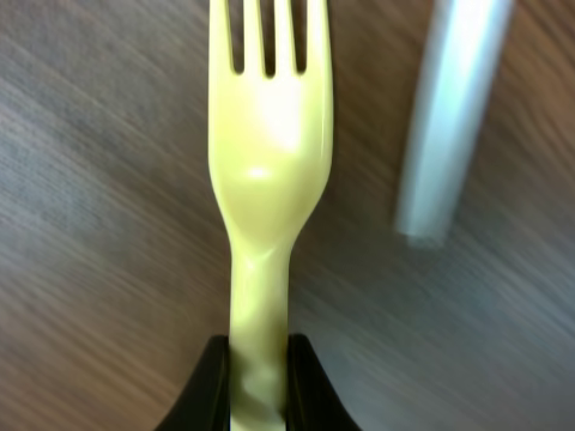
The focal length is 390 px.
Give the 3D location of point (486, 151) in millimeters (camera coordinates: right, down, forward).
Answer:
(48, -16, 97)

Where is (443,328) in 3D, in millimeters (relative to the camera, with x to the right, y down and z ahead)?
(46, 33, 117)

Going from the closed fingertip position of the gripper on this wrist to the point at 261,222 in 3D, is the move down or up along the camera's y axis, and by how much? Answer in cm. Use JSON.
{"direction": "up", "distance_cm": 3.2}

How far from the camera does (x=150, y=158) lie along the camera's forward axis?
0.094 metres

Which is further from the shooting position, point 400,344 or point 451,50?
point 400,344

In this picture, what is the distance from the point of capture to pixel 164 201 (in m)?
0.099

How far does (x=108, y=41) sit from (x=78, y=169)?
1.26 inches

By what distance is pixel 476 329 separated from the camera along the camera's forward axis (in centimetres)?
11.8

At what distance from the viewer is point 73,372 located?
0.393ft

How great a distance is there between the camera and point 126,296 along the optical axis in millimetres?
109

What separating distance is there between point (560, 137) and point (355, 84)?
0.051 metres

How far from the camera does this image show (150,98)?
89mm

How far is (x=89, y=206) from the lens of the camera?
0.099 m

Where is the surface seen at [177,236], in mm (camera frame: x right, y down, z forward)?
(-30, 6, 103)

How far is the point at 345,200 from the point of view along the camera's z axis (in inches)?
3.96

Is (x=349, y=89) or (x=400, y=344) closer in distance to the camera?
(x=349, y=89)

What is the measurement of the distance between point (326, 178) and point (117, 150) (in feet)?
0.168

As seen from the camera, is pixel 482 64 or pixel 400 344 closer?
pixel 482 64

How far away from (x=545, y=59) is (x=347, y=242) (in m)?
0.061

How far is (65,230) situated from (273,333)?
63 mm

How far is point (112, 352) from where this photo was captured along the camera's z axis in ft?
0.384

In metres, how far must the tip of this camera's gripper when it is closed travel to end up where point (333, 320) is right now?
0.029

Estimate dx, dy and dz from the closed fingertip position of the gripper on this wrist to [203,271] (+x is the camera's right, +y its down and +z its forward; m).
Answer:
(-0.017, -0.018, 0.012)

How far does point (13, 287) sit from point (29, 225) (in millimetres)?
22

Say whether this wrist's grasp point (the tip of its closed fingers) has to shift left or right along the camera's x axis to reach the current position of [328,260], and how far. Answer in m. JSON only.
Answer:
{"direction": "right", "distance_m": 0.018}
